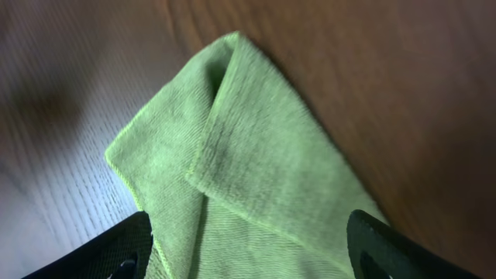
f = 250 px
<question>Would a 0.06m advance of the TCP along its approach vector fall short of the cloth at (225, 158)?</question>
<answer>yep</answer>
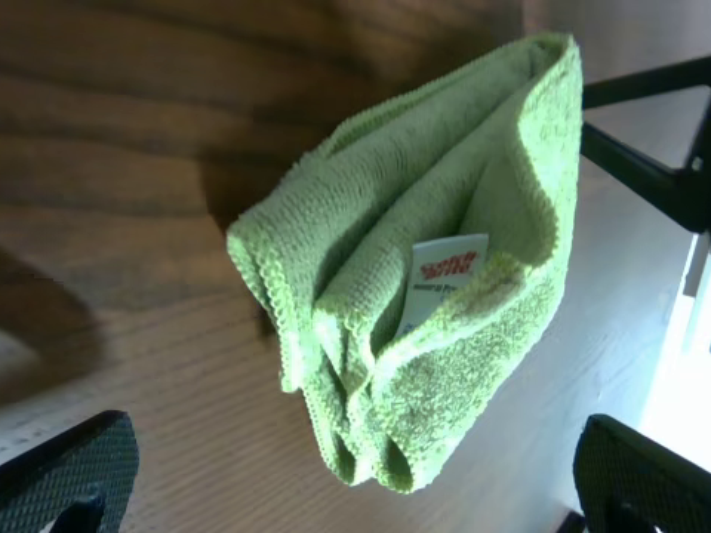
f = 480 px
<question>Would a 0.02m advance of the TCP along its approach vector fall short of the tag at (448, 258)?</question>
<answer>yep</answer>
